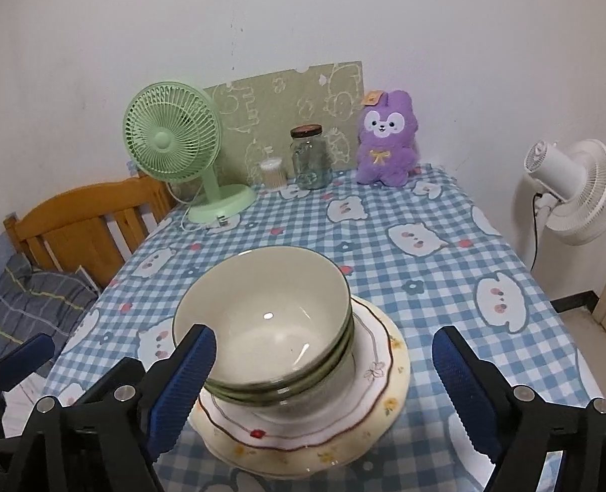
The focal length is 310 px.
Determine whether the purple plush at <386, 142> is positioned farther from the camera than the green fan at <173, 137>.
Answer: yes
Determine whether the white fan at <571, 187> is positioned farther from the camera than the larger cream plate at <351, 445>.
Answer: yes
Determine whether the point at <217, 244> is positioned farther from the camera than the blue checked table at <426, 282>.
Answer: yes
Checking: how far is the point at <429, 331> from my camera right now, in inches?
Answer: roughly 12.2 in
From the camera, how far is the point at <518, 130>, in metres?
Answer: roughly 0.653 m
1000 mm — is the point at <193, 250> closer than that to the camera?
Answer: yes
